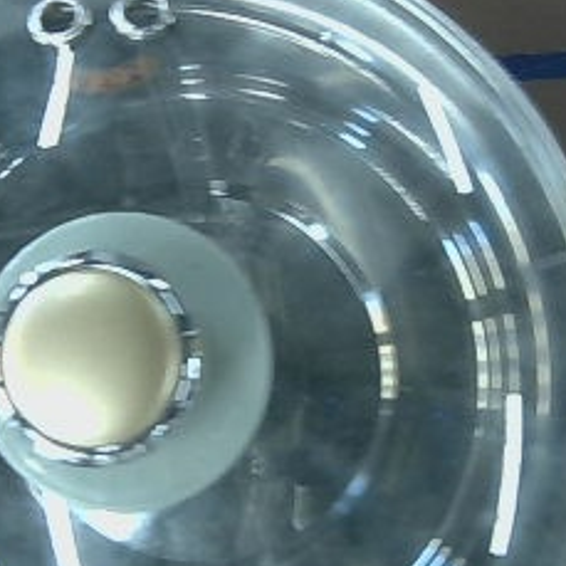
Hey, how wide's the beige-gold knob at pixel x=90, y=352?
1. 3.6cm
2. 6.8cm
1
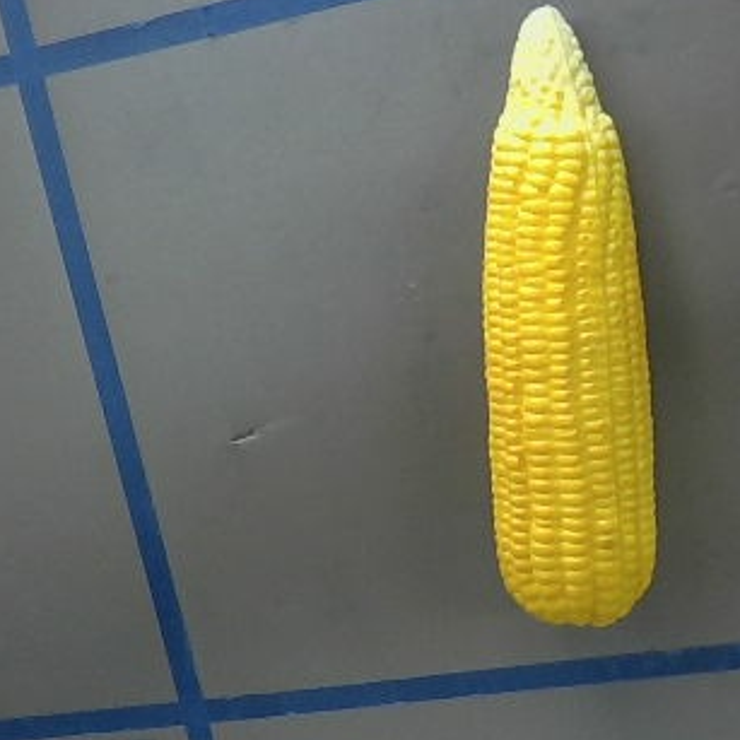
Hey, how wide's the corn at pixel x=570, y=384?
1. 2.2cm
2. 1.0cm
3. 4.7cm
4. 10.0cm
3
